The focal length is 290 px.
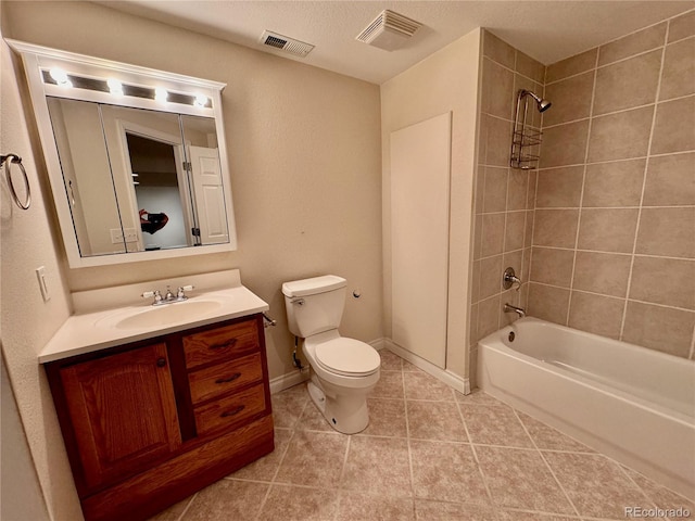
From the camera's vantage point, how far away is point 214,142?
163 cm

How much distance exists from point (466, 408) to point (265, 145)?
6.97 feet

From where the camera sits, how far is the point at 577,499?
1.26 meters

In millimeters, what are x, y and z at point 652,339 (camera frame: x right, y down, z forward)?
(1884, 487, 1769)

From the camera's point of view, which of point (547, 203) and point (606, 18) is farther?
point (547, 203)

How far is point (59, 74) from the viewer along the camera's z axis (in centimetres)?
126

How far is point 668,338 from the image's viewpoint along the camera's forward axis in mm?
1706

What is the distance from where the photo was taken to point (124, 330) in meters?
1.15

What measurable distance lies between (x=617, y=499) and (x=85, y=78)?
3.05 meters

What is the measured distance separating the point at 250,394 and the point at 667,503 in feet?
6.29

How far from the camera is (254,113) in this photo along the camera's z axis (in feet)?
5.77

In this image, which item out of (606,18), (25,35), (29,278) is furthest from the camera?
(606,18)

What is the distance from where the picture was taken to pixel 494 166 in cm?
182

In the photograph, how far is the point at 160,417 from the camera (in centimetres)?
121

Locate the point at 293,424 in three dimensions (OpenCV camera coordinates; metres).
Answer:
(-0.33, 1.01, 1.76)

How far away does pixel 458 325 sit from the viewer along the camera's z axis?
1.94m

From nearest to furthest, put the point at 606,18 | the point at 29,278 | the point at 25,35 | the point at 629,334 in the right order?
the point at 29,278, the point at 25,35, the point at 606,18, the point at 629,334

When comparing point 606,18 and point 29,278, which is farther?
point 606,18

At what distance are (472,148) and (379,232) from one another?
0.98 m

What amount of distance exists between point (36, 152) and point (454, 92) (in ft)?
7.07

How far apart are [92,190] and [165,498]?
1463 millimetres

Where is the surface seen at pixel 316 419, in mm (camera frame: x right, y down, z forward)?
(-195, 1005, 1806)
